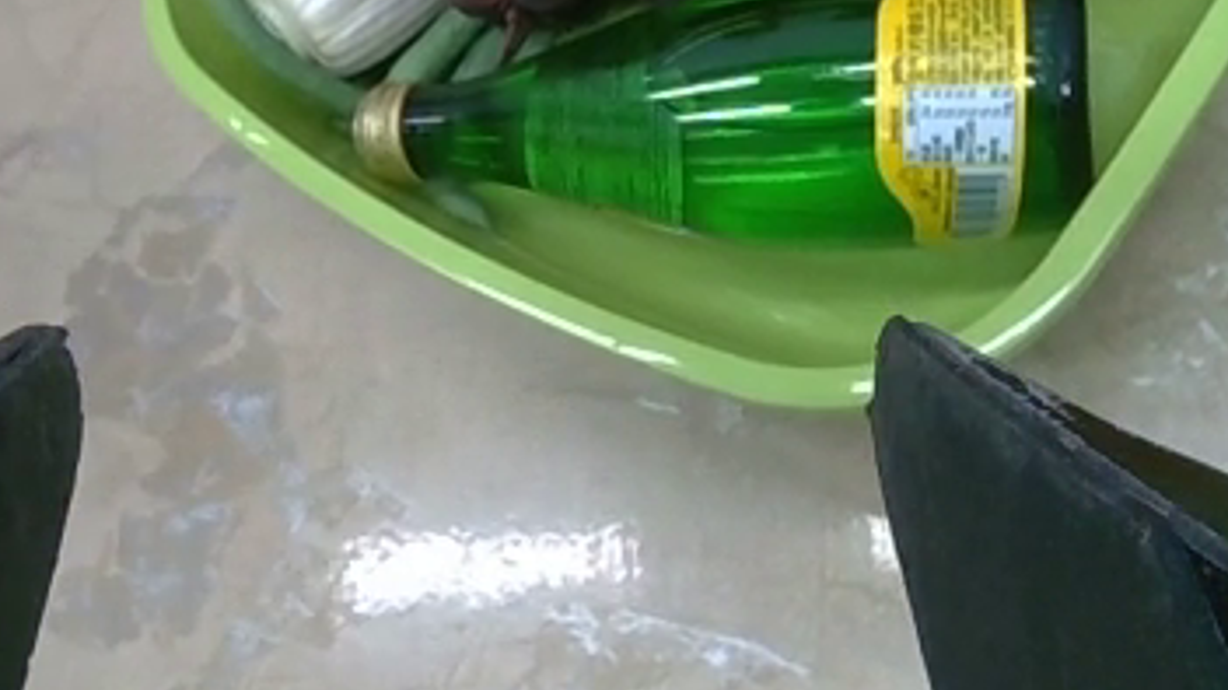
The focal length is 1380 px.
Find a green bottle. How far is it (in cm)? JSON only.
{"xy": [879, 99], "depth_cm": 30.1}
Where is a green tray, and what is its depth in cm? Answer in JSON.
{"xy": [778, 327], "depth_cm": 35.3}
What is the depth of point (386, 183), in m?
0.39
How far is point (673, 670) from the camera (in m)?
0.34
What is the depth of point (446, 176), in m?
0.38
